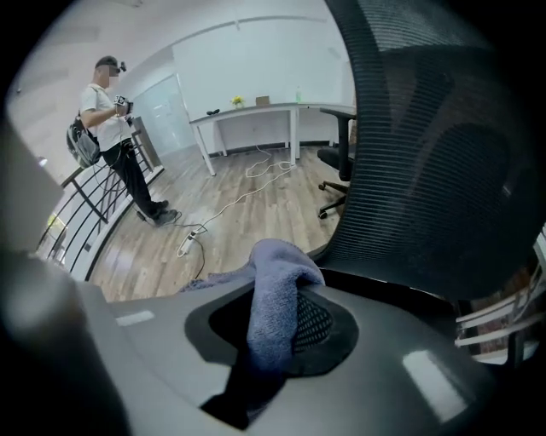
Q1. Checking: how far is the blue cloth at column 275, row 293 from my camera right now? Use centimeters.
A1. 7.8 centimeters

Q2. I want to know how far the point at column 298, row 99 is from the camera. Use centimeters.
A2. 130.9 centimeters

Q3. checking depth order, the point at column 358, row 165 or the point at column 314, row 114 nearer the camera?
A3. the point at column 358, row 165

